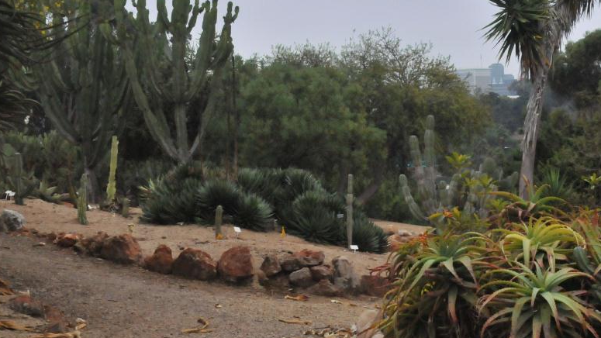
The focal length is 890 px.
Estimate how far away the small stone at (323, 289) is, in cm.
895.3
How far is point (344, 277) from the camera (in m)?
9.148
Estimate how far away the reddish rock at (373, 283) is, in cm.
928.1
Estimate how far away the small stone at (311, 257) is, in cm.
931.2
